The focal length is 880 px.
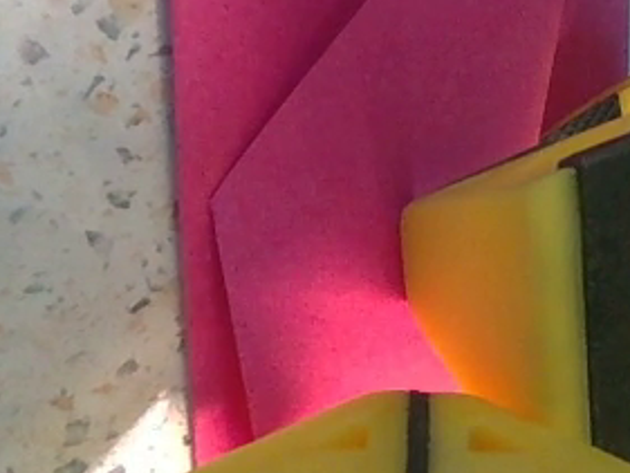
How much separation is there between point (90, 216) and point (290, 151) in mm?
25

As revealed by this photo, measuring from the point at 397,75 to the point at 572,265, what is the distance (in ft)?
0.142

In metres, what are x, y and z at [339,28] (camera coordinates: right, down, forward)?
(0.003, -0.027, 0.110)

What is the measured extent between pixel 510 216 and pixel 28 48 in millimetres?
50

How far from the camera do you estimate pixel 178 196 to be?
0.101 metres

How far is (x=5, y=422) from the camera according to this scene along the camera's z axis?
9.5 centimetres

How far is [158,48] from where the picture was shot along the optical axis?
0.096 m

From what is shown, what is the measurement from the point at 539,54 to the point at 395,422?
0.201ft

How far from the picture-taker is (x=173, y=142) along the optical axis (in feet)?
0.326

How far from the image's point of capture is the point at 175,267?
103 mm

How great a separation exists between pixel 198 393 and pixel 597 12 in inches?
3.64

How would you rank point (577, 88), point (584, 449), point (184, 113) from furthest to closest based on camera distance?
point (577, 88)
point (184, 113)
point (584, 449)

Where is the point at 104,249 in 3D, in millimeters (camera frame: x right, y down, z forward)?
(-22, 1, 97)

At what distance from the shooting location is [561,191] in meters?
0.078

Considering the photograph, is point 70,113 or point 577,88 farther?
point 577,88

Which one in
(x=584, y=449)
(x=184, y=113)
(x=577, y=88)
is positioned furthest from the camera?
(x=577, y=88)

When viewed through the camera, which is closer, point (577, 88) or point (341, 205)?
point (341, 205)

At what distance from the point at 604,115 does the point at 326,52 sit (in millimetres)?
53

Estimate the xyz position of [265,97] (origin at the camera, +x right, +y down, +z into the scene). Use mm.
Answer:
(-6, -17, 105)

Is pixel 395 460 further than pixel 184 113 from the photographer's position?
No

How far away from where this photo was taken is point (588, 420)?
0.084m

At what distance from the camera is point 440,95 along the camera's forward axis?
0.385ft

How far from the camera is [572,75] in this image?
0.144 m
